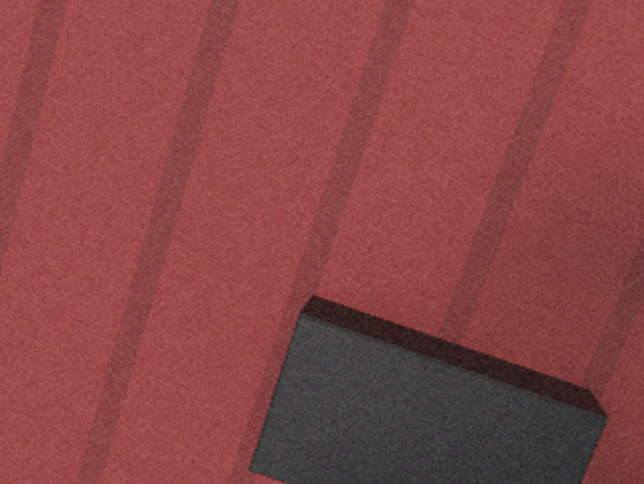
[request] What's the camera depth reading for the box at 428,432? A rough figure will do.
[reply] Looking through the camera, the box at 428,432 is about 7 inches away.
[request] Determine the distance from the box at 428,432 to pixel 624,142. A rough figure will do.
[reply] Going straight from the box at 428,432 to pixel 624,142 covers 3 inches.
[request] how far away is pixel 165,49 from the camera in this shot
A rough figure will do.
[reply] The estimated depth of pixel 165,49 from the camera is 7 inches.
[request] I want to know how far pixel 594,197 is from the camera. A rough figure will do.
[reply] The camera's distance to pixel 594,197 comes out to 7 inches.
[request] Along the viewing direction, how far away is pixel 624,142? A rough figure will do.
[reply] The depth of pixel 624,142 is 7 inches.
